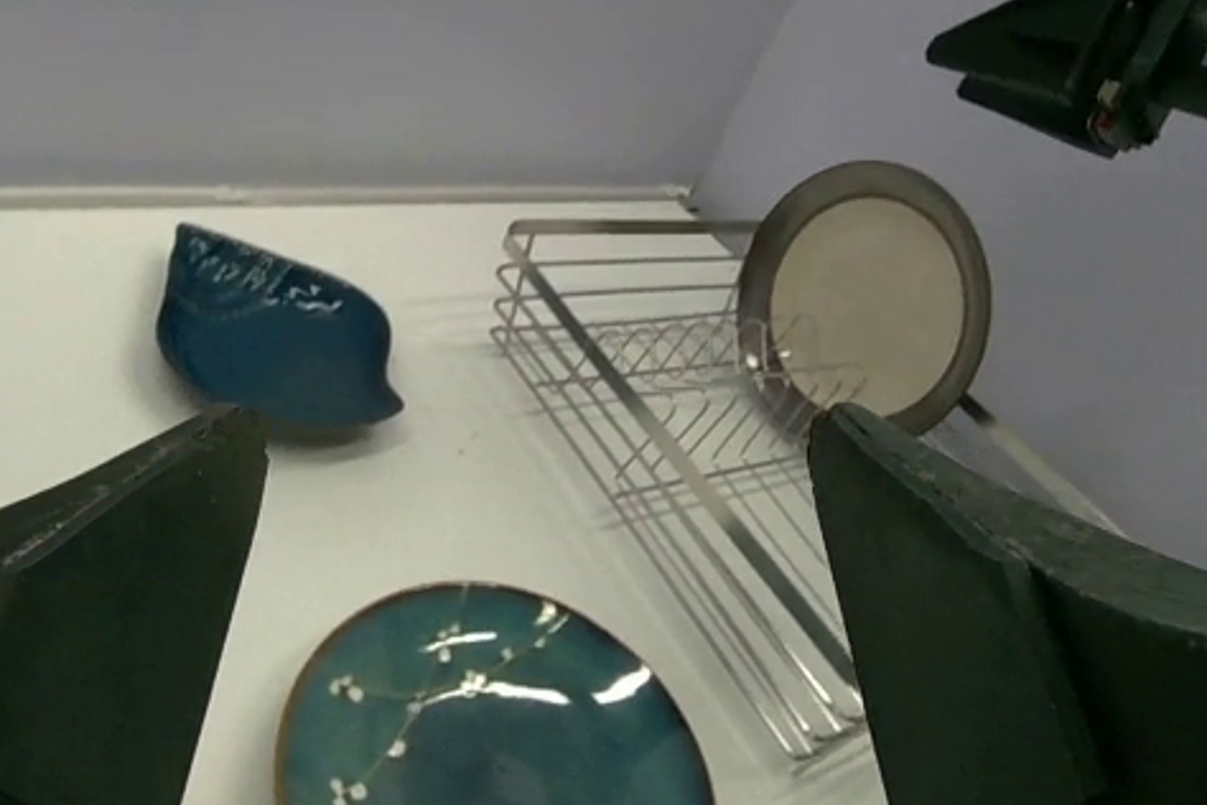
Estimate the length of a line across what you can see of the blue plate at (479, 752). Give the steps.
Physical size ~ 20.8 cm
Opposite edges: (278, 745), (696, 745)
Apparent size = 696 - 278 = 418 px
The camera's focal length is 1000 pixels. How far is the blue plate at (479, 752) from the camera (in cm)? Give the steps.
Depth = focal length * physical size / apparent size = 1000 * 20.8 / 418 = 49.8 cm
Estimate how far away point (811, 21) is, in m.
1.032
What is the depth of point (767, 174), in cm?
109.7
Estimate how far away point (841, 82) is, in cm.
100.9
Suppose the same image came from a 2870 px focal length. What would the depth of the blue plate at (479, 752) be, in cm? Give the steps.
Depth = focal length * physical size / apparent size = 2870 * 20.8 / 418 = 142.8 cm
